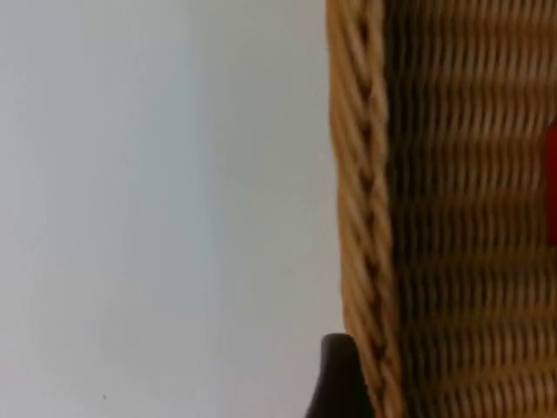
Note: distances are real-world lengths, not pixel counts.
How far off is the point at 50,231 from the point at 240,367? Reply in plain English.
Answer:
The point at 240,367 and the point at 50,231 are 9.5 cm apart.
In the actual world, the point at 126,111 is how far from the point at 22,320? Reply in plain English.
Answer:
The vector from the point at 126,111 to the point at 22,320 has a length of 9.1 cm.
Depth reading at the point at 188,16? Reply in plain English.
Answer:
Measured from the camera, the point at 188,16 is 22.2 cm away.
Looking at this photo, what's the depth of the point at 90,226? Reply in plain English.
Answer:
The image puts the point at 90,226 at a depth of 21.4 cm.
